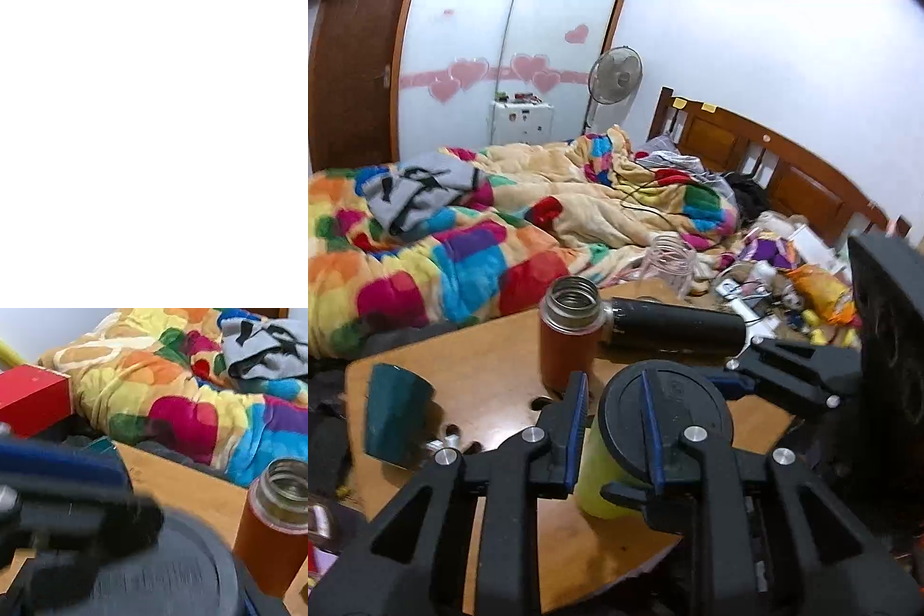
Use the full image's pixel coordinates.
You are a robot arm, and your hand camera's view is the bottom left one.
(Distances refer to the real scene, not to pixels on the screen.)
Input: What is the distance between the point at [185, 615] and the point at [94, 422], measured point to point?
Output: 608 millimeters.
Input: How far off is the point at [208, 552] from the point at [182, 518]?
Output: 14 millimeters.
Input: Given the point at [94, 422] and the point at [102, 508], return the one closer to the camera.
Output: The point at [102, 508].
Input: Depth estimate for the point at [182, 518], please.
Output: 103 millimeters.
Input: Please compute the straight-line distance between the point at [154, 436] and the point at [108, 589].
Output: 514 millimeters.
Input: Camera-to-point at [185, 615] range?
Output: 78 millimeters.
Input: quick check: the point at [154, 436] or the point at [208, 552] closer to cam?
Output: The point at [208, 552].
